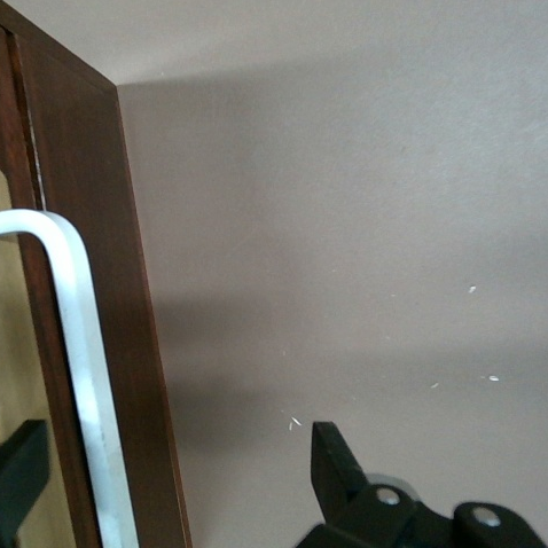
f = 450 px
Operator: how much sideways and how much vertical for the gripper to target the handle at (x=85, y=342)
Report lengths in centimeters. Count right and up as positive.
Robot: -2.9, 4.4
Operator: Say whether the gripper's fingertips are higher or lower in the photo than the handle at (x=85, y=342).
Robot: lower
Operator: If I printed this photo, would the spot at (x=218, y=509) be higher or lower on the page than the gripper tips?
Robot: lower
